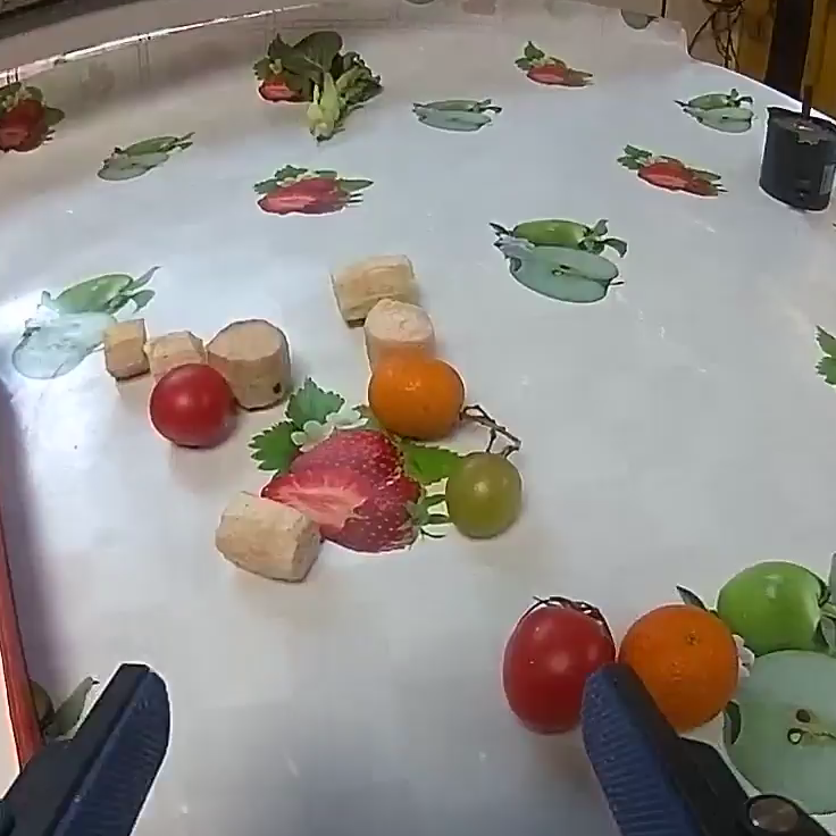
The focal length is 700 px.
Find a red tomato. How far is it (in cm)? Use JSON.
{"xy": [563, 640], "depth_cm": 17.8}
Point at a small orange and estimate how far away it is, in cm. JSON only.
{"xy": [418, 394], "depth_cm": 25.5}
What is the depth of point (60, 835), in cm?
7.1
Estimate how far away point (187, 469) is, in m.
0.27
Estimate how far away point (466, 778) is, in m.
0.18
